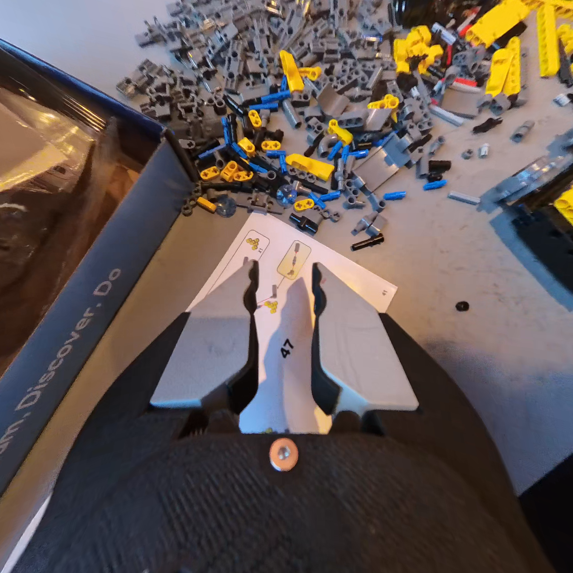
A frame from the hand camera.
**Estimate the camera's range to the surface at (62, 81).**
5.5 inches

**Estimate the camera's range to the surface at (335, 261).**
7.3 inches

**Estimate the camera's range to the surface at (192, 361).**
2.9 inches

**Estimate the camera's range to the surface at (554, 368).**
6.9 inches

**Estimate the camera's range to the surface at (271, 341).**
6.8 inches

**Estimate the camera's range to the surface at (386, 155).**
7.5 inches

